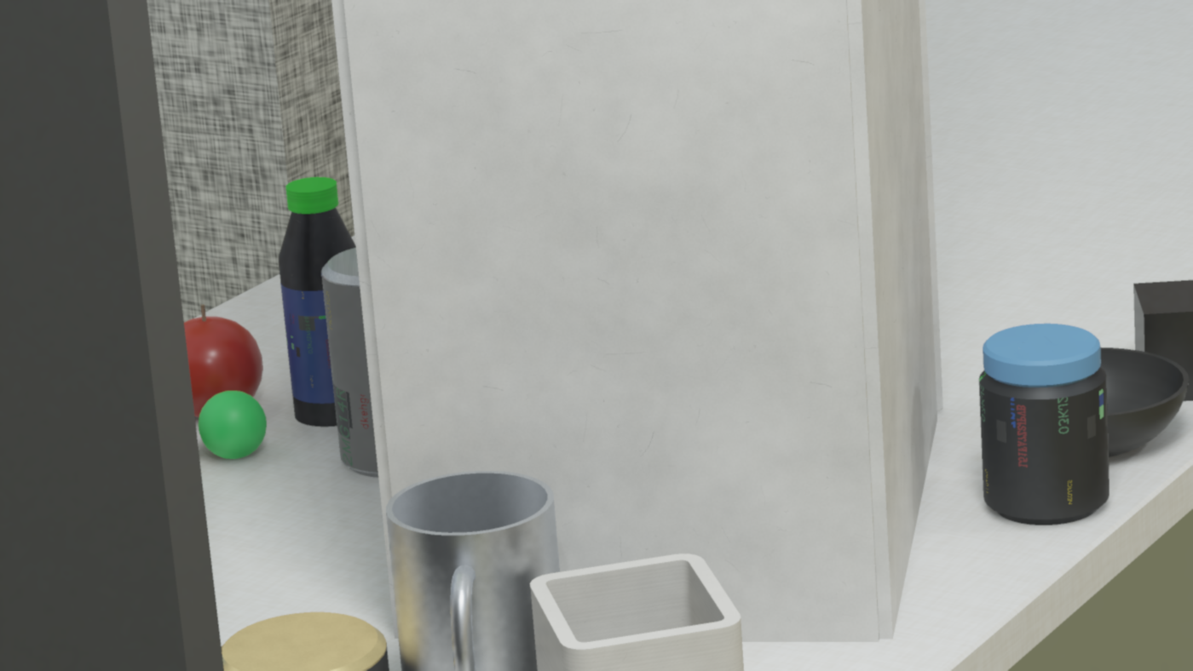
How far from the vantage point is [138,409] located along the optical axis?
1295 millimetres

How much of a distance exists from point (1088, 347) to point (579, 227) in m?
0.32

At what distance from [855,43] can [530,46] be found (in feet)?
0.52

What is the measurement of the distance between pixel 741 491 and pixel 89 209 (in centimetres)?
66.7

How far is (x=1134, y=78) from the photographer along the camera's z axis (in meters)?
2.81

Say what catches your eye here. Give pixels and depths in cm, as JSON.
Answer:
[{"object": "jar", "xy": [1044, 424], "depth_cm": 200.1}]

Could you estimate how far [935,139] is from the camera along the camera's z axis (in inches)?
106.53

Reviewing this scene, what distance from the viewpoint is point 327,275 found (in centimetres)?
213.6

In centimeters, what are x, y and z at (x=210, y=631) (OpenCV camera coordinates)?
(-13.6, 10.4, 133.2)

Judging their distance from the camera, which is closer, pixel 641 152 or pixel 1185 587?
pixel 641 152

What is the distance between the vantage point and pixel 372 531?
2.09 meters

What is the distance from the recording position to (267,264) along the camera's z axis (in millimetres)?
3728

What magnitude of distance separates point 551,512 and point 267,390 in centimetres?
52.5

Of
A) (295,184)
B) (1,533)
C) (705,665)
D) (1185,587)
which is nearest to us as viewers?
(1,533)

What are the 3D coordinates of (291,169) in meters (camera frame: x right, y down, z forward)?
(-0.298, -0.161, 3.681)

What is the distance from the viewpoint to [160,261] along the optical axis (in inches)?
50.50

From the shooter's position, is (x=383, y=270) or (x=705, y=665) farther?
(x=383, y=270)

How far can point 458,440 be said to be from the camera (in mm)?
1901
